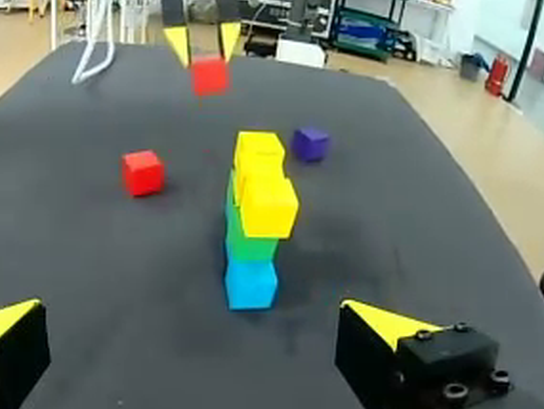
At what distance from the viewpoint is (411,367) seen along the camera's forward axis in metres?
0.071

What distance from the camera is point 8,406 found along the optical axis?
2.75 inches

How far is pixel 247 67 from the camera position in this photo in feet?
2.309

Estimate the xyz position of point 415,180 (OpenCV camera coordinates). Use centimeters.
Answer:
(18.5, -2.7, 49.6)

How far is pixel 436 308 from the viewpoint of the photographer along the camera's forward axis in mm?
329

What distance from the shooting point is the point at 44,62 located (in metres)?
0.584

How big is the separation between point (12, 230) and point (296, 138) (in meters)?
0.332

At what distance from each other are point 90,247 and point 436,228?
1.146 feet

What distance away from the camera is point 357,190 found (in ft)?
1.489

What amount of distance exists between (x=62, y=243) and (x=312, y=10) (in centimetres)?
261.1

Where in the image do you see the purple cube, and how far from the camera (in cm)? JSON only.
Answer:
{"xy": [312, 142], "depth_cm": 46.8}

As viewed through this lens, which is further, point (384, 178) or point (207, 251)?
point (384, 178)

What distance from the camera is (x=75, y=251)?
295 mm

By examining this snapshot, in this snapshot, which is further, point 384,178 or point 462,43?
point 462,43

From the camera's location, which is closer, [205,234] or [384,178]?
[205,234]

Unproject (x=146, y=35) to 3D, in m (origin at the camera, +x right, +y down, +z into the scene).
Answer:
(-1.032, -1.418, 3.058)

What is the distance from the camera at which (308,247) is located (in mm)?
363

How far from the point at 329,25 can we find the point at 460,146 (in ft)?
6.555
